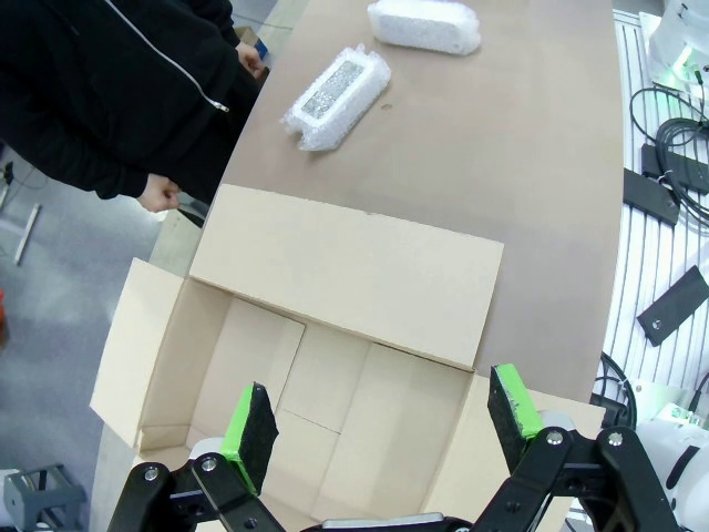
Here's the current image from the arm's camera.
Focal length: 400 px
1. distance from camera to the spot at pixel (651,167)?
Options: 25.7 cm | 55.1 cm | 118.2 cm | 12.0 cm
55.1 cm
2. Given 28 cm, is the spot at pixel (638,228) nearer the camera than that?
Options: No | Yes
No
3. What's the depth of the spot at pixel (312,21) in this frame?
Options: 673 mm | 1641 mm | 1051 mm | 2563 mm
673 mm
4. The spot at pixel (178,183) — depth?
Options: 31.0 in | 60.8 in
31.0 in
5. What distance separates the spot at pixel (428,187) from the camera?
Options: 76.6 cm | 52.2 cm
52.2 cm
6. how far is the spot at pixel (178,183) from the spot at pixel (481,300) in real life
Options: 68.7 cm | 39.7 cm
68.7 cm
